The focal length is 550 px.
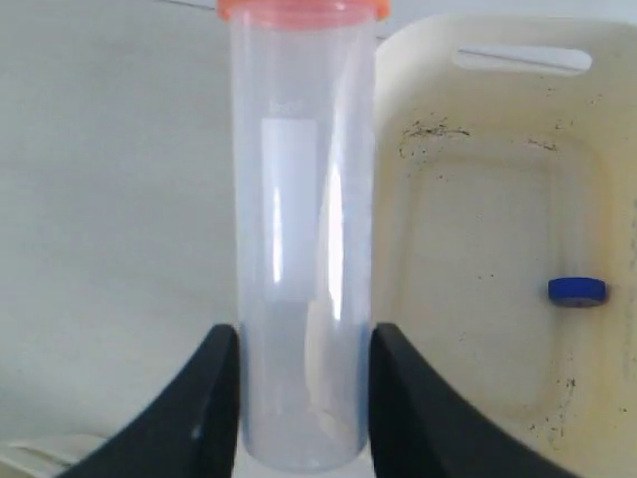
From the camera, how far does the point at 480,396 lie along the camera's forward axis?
394mm

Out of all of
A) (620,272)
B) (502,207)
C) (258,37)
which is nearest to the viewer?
(258,37)

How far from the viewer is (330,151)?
0.100 m

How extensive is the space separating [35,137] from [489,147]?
39.9 centimetres

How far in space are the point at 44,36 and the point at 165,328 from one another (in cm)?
31.2

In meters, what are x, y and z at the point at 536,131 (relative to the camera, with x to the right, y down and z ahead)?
(0.159, -0.079, 0.410)

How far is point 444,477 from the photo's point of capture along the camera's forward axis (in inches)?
2.62

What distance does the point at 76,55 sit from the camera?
513 millimetres

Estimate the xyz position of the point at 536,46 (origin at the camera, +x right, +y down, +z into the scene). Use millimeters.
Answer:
(122, -108, 313)

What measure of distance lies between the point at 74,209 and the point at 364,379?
0.436m

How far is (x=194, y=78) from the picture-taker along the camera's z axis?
1.598 ft

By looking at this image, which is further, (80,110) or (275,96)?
(80,110)

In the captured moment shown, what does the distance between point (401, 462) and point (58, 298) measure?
45.6cm

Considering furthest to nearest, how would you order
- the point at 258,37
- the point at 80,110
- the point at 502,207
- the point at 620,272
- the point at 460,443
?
the point at 80,110 > the point at 502,207 > the point at 620,272 > the point at 258,37 > the point at 460,443

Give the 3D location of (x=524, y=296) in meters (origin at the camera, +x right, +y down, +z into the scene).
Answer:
(0.146, 0.040, 0.402)

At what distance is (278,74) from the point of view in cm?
9.8

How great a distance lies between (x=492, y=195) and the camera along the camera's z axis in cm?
42.0

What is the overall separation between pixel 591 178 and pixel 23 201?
46.8cm

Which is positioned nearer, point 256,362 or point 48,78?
point 256,362

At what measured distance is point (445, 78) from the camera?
0.363 metres

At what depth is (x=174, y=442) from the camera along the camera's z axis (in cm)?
7.1

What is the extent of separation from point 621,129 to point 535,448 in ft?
0.704

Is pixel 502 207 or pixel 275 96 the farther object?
pixel 502 207
